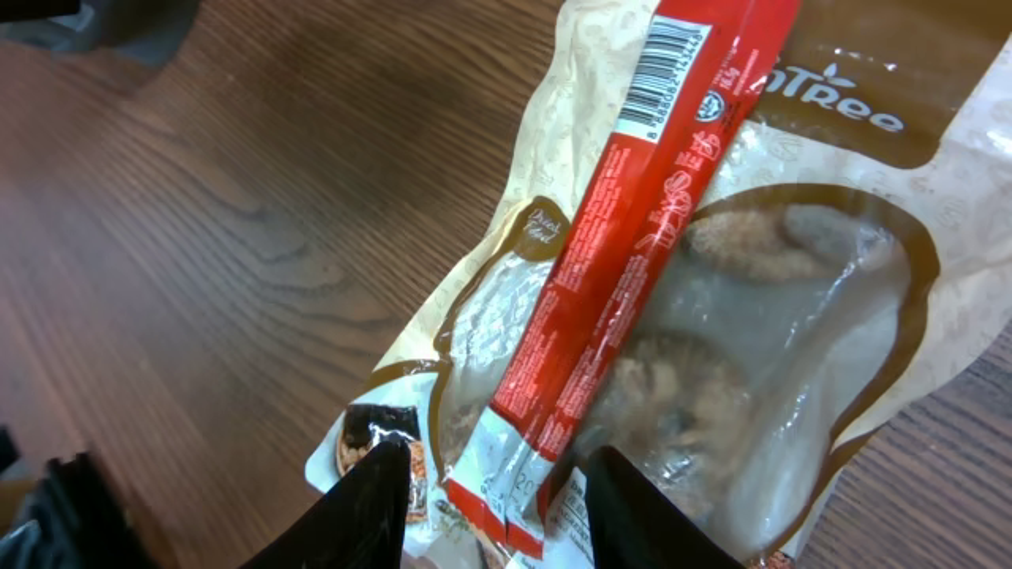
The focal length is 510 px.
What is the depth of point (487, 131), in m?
0.196
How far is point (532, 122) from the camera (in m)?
0.175
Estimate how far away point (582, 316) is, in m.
0.134
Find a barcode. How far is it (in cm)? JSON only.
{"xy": [675, 38], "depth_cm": 12.9}
